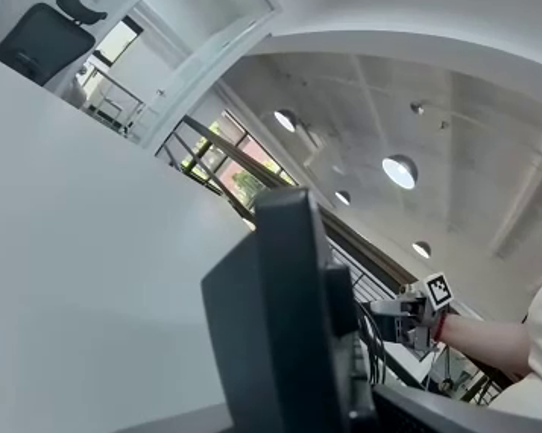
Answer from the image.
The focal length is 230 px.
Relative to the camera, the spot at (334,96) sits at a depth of 4.370 meters.
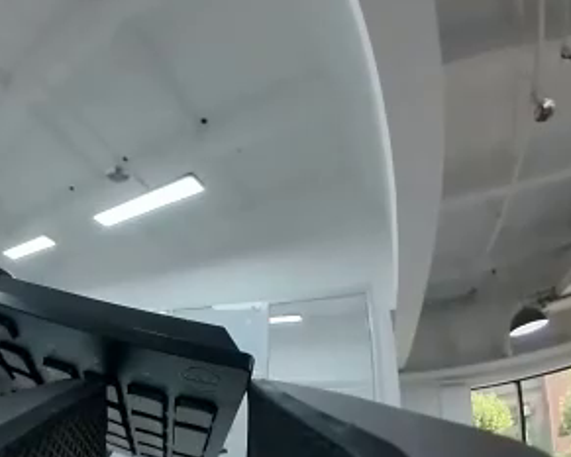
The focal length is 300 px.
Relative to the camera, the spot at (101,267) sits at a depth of 3.798 meters.
